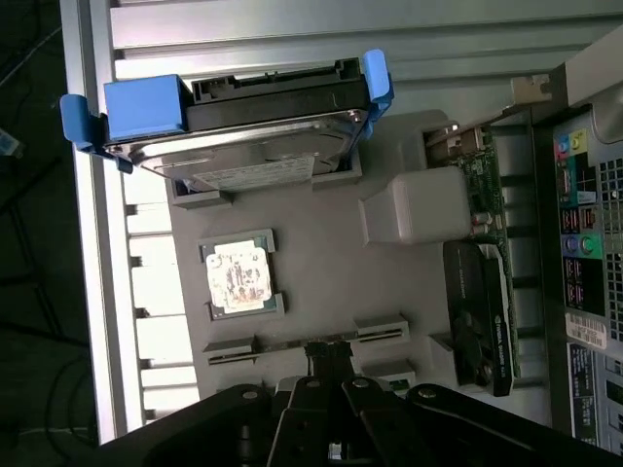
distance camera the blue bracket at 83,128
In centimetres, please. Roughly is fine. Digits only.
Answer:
13
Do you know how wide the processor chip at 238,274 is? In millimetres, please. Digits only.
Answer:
43
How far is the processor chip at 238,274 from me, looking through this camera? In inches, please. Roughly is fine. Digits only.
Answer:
11
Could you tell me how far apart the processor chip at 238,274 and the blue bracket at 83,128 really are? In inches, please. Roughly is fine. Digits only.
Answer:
6
